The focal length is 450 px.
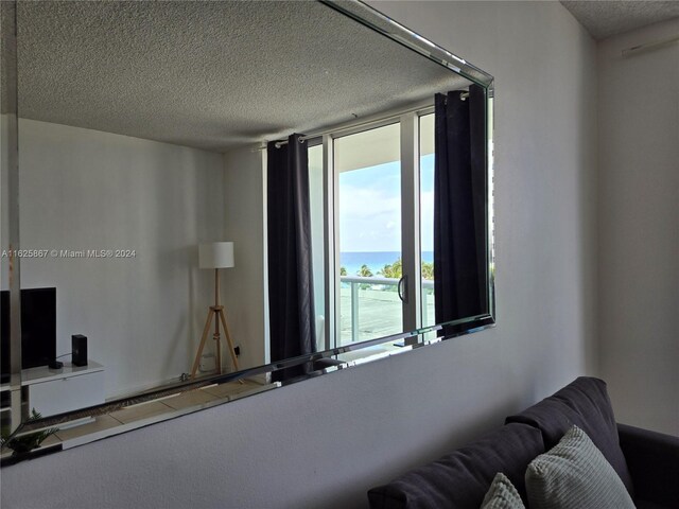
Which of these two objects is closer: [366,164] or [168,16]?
[168,16]

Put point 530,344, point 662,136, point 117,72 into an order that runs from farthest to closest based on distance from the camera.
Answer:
point 662,136 > point 530,344 > point 117,72

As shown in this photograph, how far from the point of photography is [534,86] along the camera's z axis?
2.05 metres

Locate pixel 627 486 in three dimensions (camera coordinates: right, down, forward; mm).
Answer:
(1067, 859, 1658)

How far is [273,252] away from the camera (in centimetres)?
103

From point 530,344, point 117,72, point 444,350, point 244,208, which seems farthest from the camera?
point 530,344

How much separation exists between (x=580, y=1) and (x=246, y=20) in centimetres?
209

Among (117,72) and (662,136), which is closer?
(117,72)

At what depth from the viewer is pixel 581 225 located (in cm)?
252

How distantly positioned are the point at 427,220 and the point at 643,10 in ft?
6.28

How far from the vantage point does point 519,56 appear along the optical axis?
1.94m

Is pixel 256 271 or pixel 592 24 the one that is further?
pixel 592 24

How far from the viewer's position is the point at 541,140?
2.09m

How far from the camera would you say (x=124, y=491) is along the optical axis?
77 centimetres

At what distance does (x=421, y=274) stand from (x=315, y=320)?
0.52 metres

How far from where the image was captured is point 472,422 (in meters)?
1.64

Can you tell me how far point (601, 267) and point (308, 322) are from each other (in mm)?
2325

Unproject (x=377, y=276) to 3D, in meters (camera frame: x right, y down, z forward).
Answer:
(0.11, 0.07, 1.36)

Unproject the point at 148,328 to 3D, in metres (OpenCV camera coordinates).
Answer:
(-0.35, 0.13, 0.81)

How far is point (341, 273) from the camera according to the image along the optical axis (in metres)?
1.22

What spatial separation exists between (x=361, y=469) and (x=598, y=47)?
282cm

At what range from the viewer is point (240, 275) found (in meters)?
0.95

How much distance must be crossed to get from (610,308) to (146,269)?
274 centimetres
